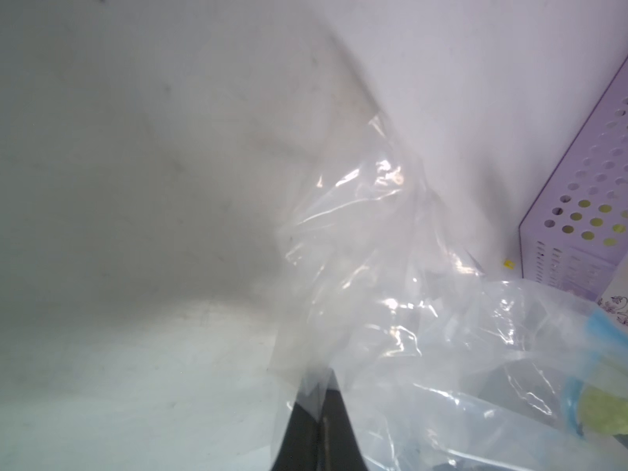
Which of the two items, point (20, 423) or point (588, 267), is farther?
point (588, 267)

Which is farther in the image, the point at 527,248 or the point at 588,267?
the point at 527,248

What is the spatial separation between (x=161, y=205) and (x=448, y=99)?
0.132 m

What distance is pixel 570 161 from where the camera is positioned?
27.4 centimetres

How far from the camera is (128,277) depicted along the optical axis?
0.080 m

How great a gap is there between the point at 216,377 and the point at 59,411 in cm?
4.9

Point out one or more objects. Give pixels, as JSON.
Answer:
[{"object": "pear", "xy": [608, 408]}]

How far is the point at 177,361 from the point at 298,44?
0.111 m

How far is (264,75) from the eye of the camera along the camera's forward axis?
0.077m

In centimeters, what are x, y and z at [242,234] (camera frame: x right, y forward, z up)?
(-2.5, 9.4, 0.0)

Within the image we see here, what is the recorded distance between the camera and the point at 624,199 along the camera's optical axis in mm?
235

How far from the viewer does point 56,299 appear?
7.2 cm

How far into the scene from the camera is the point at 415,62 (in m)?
0.106

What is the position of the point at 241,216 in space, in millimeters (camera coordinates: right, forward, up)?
(-25, 91, 6)

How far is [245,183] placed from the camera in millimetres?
87

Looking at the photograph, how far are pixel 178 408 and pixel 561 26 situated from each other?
0.975 ft

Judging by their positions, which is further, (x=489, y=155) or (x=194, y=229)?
(x=489, y=155)

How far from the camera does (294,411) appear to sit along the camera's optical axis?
0.074m
